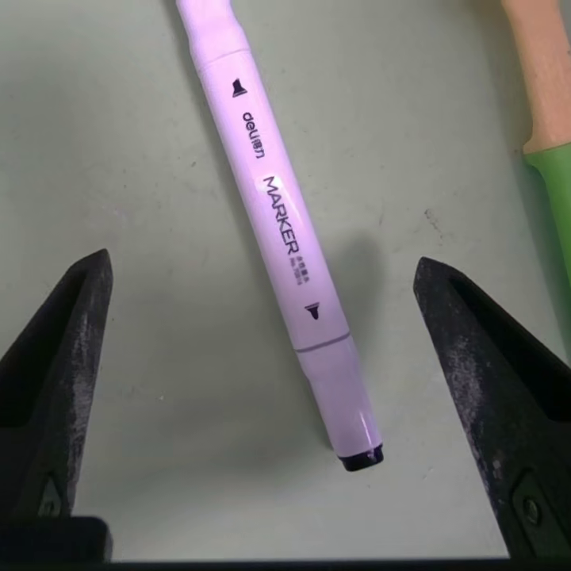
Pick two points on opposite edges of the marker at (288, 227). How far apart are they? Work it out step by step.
Physical span ≈ 1.5 cm
Edges: (256, 239), (311, 220)
Apparent span = √((311 - 256)² + (239 - 220)²) = 58 px
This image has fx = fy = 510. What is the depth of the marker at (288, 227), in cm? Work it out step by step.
Depth = focal length × physical span / apparent span = 510 × 1.5 / 58 = 13.2 cm
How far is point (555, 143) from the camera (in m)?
0.131
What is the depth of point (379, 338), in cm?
15.0
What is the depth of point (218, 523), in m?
0.156
